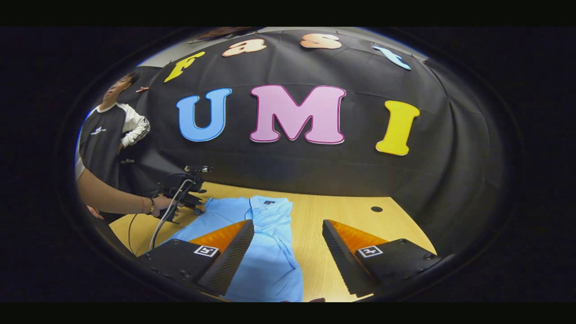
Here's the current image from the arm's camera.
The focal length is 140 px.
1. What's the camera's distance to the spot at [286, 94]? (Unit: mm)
424 millimetres
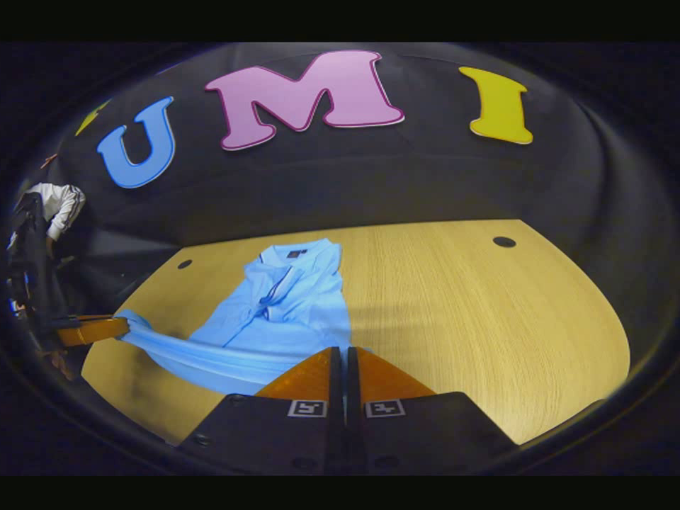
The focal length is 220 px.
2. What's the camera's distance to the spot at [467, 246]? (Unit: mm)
414 millimetres
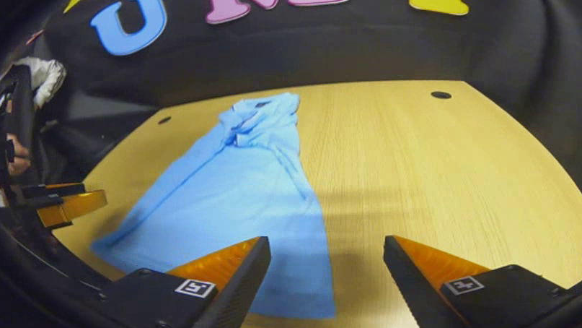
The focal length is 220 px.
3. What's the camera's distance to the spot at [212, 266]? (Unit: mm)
102 millimetres
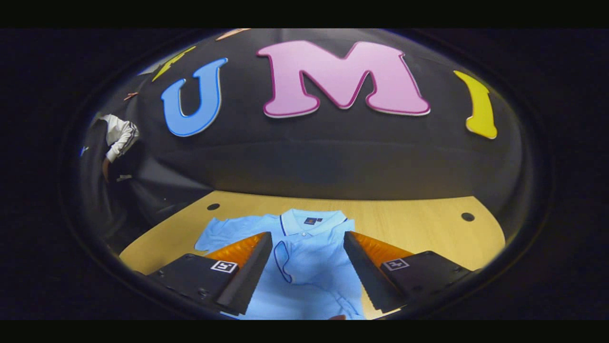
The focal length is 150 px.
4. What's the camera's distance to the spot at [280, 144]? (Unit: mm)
343 millimetres
